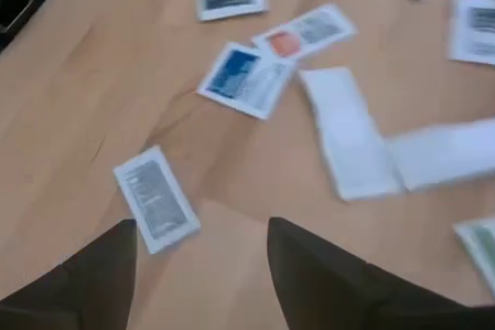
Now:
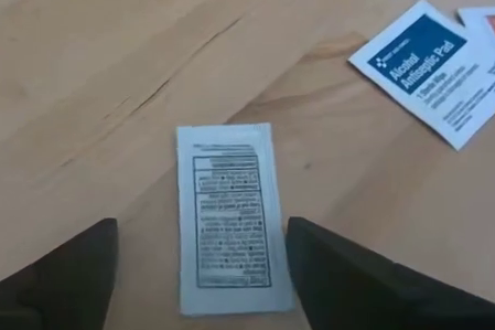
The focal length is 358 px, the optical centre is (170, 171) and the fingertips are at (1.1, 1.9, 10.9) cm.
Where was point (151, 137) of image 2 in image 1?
[101, 178]
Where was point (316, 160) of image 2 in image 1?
[190, 153]
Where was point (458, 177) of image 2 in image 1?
[267, 135]
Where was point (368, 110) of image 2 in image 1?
[212, 116]
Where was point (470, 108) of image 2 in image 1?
[265, 95]
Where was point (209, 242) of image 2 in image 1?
[151, 216]
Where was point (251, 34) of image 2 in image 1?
[140, 97]
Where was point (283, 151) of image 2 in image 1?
[171, 155]
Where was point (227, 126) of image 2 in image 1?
[139, 155]
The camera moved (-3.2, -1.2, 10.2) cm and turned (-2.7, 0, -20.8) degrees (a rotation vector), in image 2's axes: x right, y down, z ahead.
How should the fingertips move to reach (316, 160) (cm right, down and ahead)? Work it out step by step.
Same point in image 1: (190, 153)
Lens distortion: small
With the camera's turn undone = (190, 153) rotated by (2.7, 0, 20.8) degrees = (198, 145)
Disparity in x = 198 - 316 = -118 px
Pixels from centre = 198 - 170 = 28 px
Depth = (focal length × move right - pixels from centre × move ahead) / disparity = (358 × (-3.2) - 28 × 10.2) / (-118) = (-1145.6 - 285.6) / (-118) = -1431.2 / (-118) = 12.1 cm
Right of the camera = (x - centre x) × depth / focal length = (316 - 170) × 12.1 / 358 = 4.9 cm
Down from the camera = (y - centre y) × depth / focal length = (160 - 171) × 12.1 / 358 = -0.4 cm
Offset = (right, down, depth) - fingertips = (4.9, -0.4, 12.1) - (1.1, 1.9, 10.9) = (3.8, -2.3, 1.2) cm
Would the fingertips close on that exact spot? no
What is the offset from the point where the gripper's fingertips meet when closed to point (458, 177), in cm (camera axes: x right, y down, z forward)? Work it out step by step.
Same point in image 1: (267, 135)
Lens distortion: small
With the camera's turn undone = (267, 135) rotated by (2.7, 0, 20.8) degrees = (277, 155)
Disparity in x = 277 - 458 = -181 px
Pixels from centre = 277 - 170 = 107 px
Depth = (focal length × move right - pixels from centre × move ahead) / disparity = (358 × (-3.2) - 107 × 10.2) / (-181) = (-1145.6 - 1091.4) / (-181) = -2237 / (-181) = 12.4 cm
Right of the camera = (x - centre x) × depth / focal length = (458 - 170) × 12.4 / 358 = 10.0 cm
Down from the camera = (y - centre y) × depth / focal length = (177 - 171) × 12.4 / 358 = 0.2 cm
Offset = (right, down, depth) - fingertips = (10.0, 0.2, 12.4) - (1.1, 1.9, 10.9) = (8.9, -1.7, 1.5) cm
Would the fingertips close on that exact spot? no
